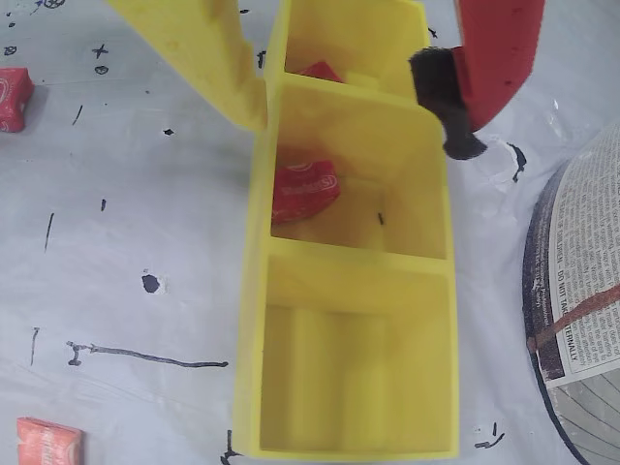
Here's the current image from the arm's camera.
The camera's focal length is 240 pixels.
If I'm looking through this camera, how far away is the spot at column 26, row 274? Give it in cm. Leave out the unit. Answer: 18.1
